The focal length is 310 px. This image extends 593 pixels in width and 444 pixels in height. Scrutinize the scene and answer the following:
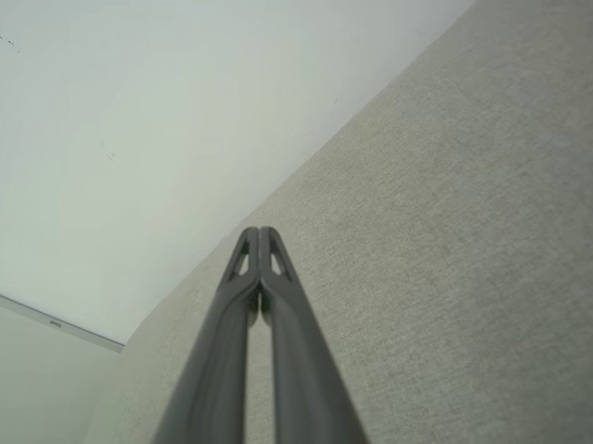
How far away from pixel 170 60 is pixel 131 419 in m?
0.58

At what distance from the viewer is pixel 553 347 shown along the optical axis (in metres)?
0.14

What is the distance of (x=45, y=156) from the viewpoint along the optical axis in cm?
58.8

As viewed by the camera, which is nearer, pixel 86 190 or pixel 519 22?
pixel 519 22

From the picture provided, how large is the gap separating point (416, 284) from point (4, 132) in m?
0.81

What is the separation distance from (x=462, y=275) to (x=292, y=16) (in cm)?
48.0

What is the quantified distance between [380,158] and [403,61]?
32.9cm

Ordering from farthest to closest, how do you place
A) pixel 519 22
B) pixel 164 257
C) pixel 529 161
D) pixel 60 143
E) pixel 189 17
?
pixel 164 257
pixel 60 143
pixel 189 17
pixel 519 22
pixel 529 161

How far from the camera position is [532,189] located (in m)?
0.18

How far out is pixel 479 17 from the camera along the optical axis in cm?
32.4

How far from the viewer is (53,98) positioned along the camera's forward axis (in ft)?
1.72

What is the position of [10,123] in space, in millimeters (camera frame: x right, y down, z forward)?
(-596, -207, 543)

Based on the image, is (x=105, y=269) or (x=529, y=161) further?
(x=105, y=269)

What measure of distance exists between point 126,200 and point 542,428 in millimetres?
739

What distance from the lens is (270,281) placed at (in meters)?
0.08

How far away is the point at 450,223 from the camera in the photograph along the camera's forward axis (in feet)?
0.68

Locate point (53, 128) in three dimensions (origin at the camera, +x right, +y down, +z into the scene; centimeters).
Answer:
(-50.1, -19.4, 55.6)

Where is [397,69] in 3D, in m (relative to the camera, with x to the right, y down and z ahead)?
(0.173, -0.263, 0.538)

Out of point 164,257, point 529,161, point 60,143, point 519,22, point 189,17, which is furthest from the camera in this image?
point 164,257

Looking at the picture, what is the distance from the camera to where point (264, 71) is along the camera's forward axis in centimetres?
52.6

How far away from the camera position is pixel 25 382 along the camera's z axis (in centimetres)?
83.6

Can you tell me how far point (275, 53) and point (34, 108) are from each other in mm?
490

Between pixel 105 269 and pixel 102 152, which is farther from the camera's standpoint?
pixel 105 269
